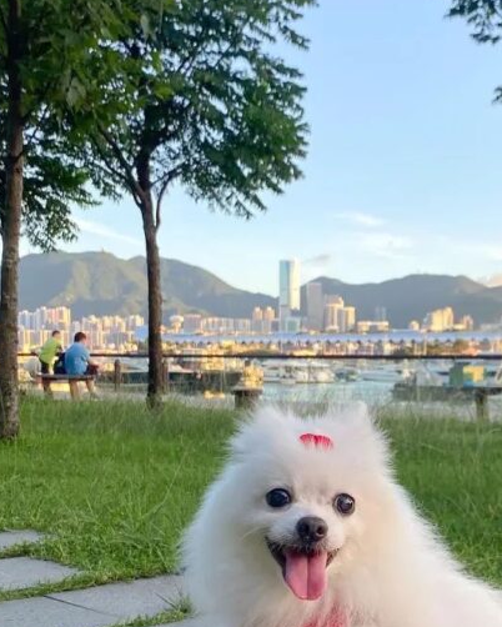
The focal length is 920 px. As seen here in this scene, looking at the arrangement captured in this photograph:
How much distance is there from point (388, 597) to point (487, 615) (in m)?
0.31

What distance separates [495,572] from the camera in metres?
4.89

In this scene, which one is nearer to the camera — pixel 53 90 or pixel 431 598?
pixel 431 598

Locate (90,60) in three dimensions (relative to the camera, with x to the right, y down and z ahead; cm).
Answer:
(-158, -249, 977)

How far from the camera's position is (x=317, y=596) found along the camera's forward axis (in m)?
1.85

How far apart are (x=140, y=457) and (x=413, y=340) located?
43.9 ft

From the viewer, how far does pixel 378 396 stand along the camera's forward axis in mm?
12186

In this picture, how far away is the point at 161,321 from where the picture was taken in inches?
636

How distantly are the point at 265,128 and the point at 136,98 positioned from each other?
14.9 ft

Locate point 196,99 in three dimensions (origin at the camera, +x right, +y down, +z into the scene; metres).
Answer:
(-0.82, -3.34, 15.20)

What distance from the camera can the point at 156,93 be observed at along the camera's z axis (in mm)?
10557

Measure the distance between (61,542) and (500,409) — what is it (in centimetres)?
834

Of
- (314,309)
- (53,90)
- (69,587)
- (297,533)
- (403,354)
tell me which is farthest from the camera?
(314,309)

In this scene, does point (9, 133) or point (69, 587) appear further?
point (9, 133)

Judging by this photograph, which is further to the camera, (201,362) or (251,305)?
(251,305)

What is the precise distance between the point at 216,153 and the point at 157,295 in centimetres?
262

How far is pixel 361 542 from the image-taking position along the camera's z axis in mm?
1925

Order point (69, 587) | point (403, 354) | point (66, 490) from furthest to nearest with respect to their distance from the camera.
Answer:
1. point (403, 354)
2. point (66, 490)
3. point (69, 587)

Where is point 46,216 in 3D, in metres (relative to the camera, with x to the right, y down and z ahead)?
(-3.75, -1.74, 17.86)

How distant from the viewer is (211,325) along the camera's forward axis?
45.2m

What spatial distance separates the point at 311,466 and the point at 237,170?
45.7ft

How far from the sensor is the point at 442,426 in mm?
10128

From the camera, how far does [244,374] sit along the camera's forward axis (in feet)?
67.1
